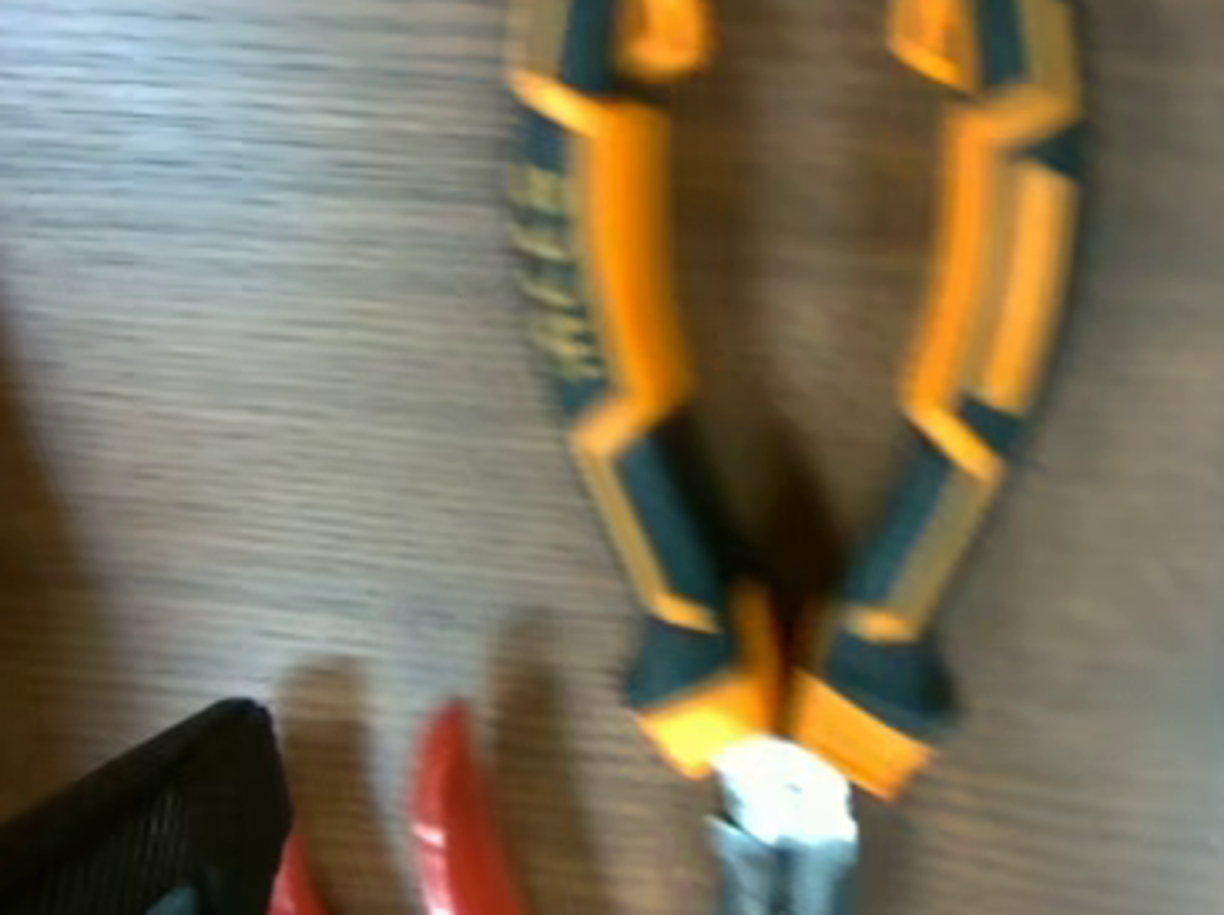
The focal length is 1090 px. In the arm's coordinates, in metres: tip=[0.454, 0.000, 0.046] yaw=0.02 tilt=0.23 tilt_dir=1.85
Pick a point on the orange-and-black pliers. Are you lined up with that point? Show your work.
Orange-and-black pliers: pixel (813, 718)
Where the gripper would land: (794, 529)
Error right in the image ≈ 0.004 m
Error up in the image ≈ -0.019 m
Image right, in the arm's axes = (cos(yaw), sin(yaw)) = (cos(0.02), sin(0.02)) = (1.000, 0.020)
Image up, in the arm's axes = (-sin(yaw), cos(yaw)) = (-0.020, 1.000)
Move = error right × image right + error up × image up = 0.004 × (1.000, 0.020) + (-0.019) × (-0.020, 1.000) = (0.004, -0.019) m
New position = tip + move = (0.454, 0.000) + (0.004, -0.019) = (0.458, -0.019) m
Length of the move = √(0.004² + (-0.019)²) = 0.019 m
Lined up (within 0.02 m)? 0.019 < 0.02, so yes
